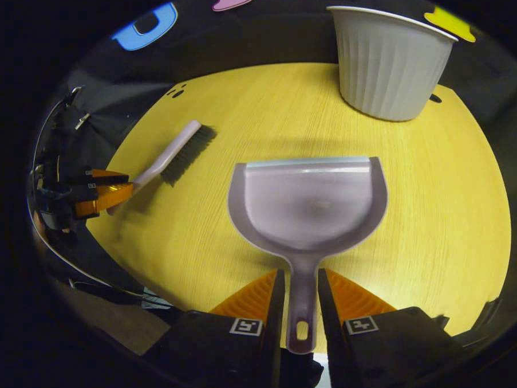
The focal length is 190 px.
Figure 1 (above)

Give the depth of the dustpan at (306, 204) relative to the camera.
22.8 cm.
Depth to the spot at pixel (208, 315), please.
7.5 cm.
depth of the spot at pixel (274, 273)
14.2 cm.
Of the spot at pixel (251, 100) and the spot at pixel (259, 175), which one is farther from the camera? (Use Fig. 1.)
The spot at pixel (251, 100).
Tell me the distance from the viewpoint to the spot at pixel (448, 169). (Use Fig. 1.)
17.6 cm.
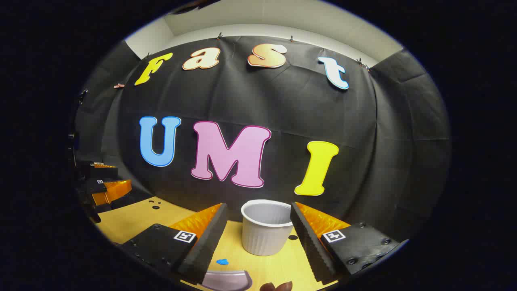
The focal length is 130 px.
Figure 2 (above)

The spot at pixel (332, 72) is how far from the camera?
52.9 cm.
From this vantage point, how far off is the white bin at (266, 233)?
33.7 cm.
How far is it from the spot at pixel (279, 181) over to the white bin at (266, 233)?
28.5 cm.
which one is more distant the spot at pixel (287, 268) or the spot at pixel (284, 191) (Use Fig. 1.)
The spot at pixel (284, 191).
